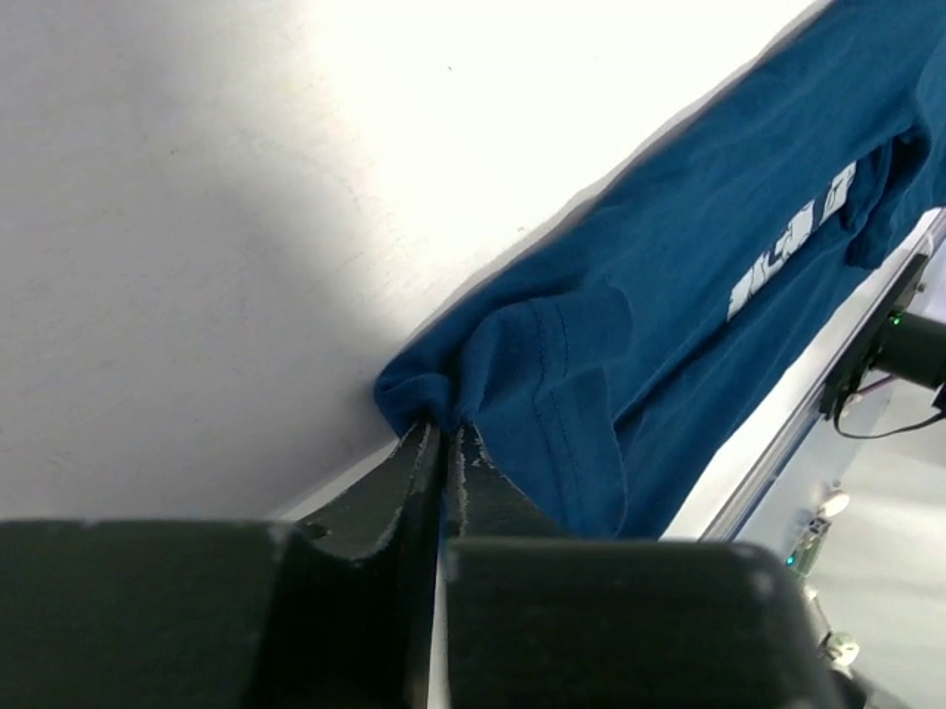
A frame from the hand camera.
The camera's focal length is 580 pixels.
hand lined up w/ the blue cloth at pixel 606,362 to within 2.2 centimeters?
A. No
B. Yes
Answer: A
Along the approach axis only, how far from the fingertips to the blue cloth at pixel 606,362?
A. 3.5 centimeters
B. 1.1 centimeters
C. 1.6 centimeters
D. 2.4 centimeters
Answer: A
